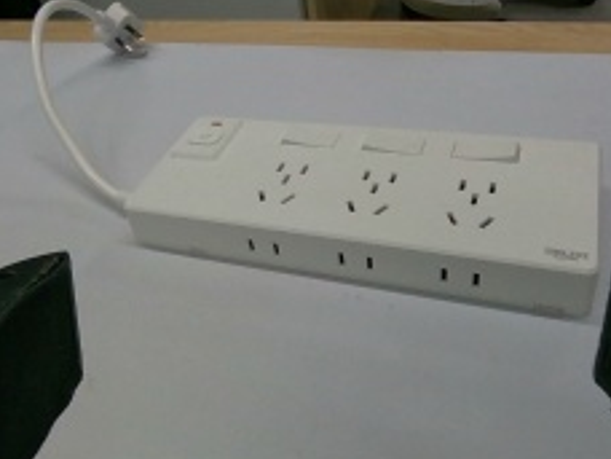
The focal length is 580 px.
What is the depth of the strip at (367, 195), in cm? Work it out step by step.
True size ≈ 21.2 cm
Endpoints: (157, 161), (598, 233)
Size in the image = sqrt((598 - 157)^2 + (233 - 161)^2) = 447 px
Distance from the camera = focal length * true size / size in the image = 580 * 21.2 / 447 = 27.5 cm
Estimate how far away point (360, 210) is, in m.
0.257
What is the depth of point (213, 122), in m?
0.333
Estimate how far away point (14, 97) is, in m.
0.471
